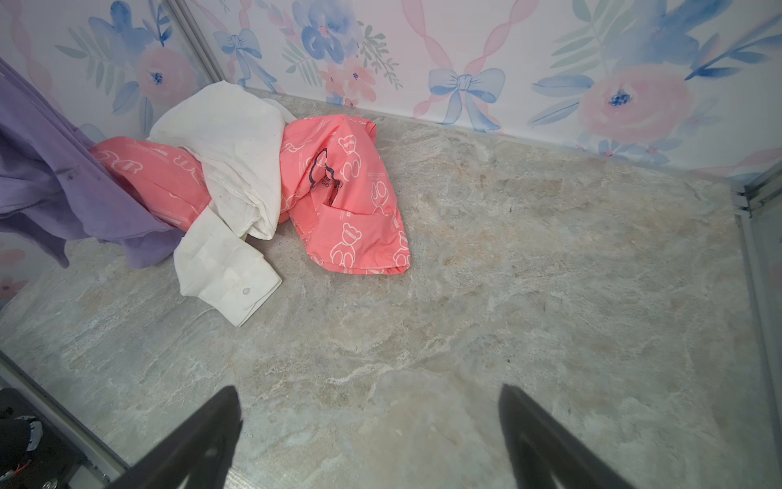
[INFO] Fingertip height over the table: 297 millimeters
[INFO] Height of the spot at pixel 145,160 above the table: 139 millimeters
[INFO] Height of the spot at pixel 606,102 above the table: 73 millimeters
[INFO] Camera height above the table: 403 millimeters
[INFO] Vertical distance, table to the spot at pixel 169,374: 0 millimeters
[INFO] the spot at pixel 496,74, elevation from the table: 94 millimeters
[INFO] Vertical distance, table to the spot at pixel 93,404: 0 millimeters
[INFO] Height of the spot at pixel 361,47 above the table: 114 millimeters
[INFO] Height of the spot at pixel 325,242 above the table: 52 millimeters
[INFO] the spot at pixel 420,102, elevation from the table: 22 millimeters
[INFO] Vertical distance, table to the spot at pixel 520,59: 123 millimeters
